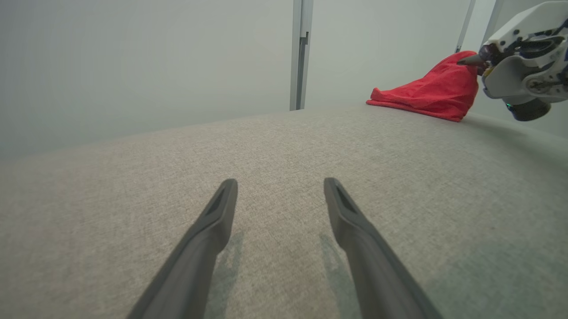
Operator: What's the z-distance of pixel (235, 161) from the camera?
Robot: 18 centimeters.
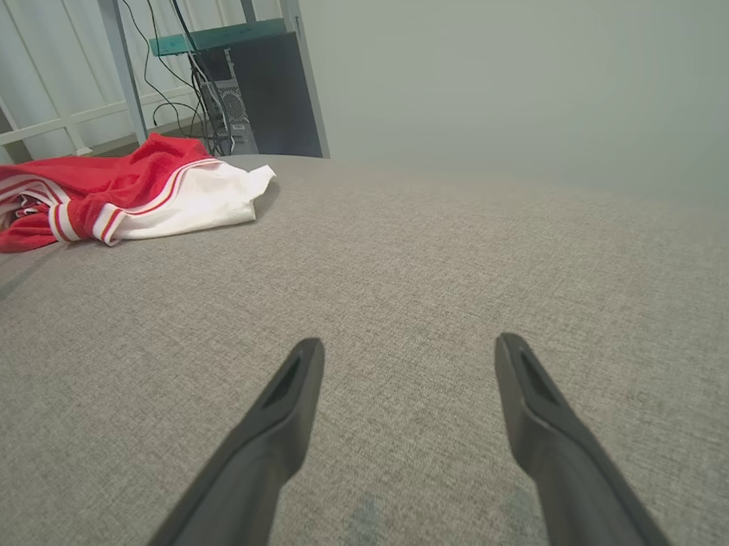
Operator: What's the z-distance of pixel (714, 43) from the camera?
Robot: 44 centimeters.
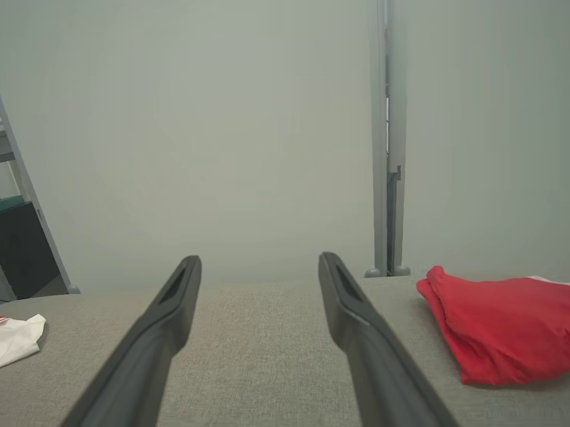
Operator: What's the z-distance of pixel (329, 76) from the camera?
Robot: 67 centimeters.
